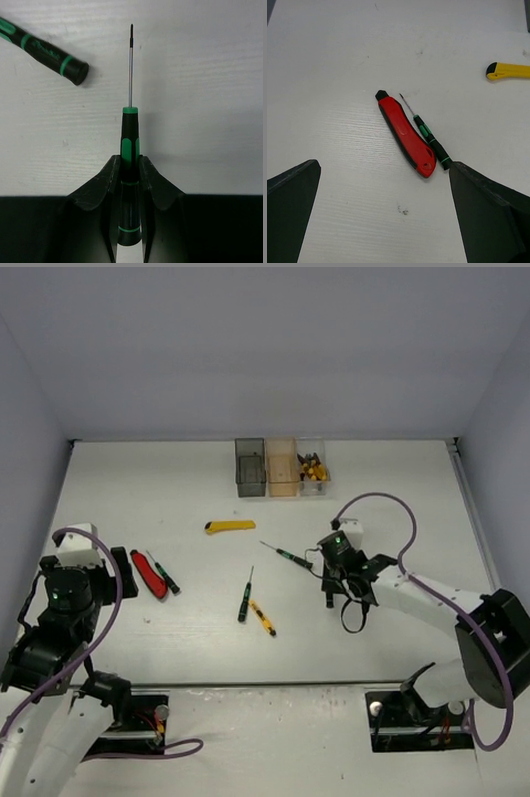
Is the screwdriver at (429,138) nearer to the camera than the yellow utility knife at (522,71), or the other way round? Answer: screwdriver
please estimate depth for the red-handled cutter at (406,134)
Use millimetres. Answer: 352
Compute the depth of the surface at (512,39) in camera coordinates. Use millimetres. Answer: 450
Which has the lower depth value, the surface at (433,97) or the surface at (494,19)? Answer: surface at (433,97)
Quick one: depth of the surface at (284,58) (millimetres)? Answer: 414
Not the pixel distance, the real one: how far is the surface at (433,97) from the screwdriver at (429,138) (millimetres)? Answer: 80
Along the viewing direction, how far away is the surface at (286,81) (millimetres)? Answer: 400
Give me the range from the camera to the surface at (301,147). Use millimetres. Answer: 364
